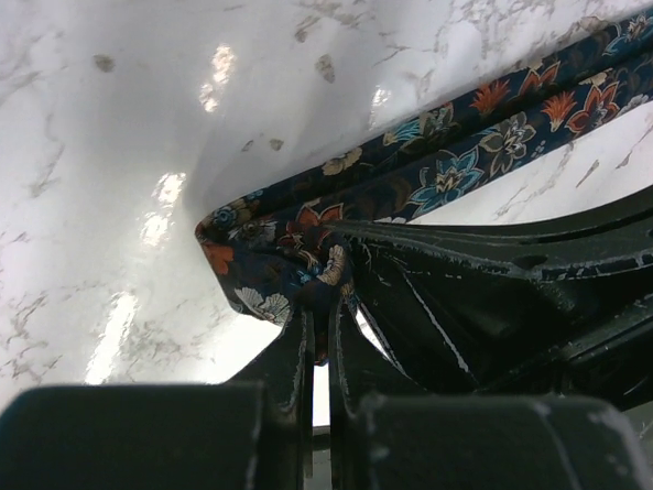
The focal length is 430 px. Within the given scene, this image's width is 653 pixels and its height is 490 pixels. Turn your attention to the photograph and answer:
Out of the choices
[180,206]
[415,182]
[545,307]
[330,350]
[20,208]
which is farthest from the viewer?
[415,182]

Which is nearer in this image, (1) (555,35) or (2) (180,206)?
(2) (180,206)

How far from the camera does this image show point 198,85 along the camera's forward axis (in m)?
0.145

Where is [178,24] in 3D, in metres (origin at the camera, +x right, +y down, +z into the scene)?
(-0.045, -0.067, 0.132)

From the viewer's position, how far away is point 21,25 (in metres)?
0.116

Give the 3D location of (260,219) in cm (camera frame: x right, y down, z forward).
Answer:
(-2.6, -1.0, 17.3)

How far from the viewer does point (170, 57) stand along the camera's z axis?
0.448 ft

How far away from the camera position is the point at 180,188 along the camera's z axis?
16.3 centimetres

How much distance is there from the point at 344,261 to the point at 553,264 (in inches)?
2.43

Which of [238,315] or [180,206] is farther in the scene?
[238,315]

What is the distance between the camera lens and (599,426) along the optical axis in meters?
0.032

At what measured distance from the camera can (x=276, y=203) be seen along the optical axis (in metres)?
0.180

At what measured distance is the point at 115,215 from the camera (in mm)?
158

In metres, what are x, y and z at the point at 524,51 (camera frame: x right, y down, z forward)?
(0.092, -0.090, 0.200)

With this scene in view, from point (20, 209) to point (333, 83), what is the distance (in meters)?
0.118

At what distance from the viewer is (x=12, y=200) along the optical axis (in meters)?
0.140

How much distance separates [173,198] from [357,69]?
86 mm

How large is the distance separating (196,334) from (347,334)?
0.410 ft

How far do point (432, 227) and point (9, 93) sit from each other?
0.139 meters

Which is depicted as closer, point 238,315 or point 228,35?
point 228,35

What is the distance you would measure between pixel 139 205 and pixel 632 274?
6.17 inches

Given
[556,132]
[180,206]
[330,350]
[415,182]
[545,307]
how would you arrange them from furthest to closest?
[556,132], [415,182], [180,206], [545,307], [330,350]

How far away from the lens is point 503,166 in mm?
210
